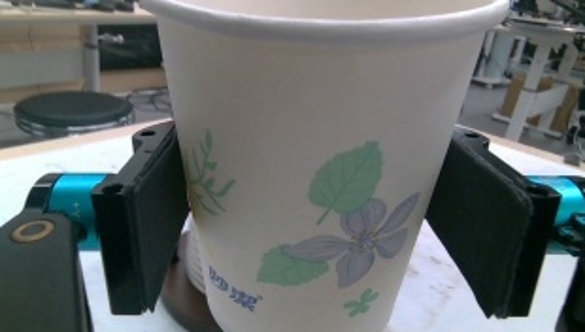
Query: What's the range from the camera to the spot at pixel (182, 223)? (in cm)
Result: 9.4 cm
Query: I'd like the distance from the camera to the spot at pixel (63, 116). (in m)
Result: 1.019 m
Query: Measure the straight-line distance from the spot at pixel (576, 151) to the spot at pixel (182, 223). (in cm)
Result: 335.6 cm
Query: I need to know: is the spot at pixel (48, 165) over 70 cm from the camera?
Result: no
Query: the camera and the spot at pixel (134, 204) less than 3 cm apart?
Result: no
